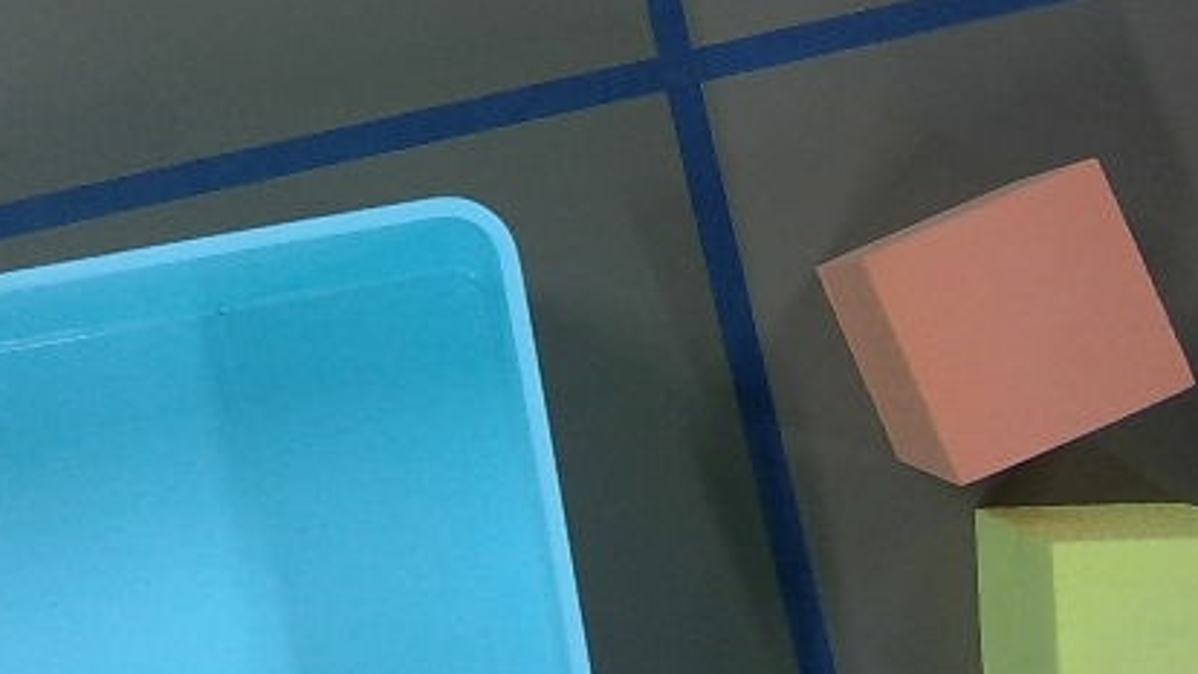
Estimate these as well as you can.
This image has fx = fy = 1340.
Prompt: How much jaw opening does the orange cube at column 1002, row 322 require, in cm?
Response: About 7.8 centimetres, judging by the image.

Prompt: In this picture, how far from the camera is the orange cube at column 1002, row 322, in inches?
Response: Estimated at 12.9 inches.

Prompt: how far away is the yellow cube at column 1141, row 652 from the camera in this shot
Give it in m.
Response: I'd say 0.326 metres.

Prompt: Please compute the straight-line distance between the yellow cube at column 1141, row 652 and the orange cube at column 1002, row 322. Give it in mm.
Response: Just about 87 millimetres.

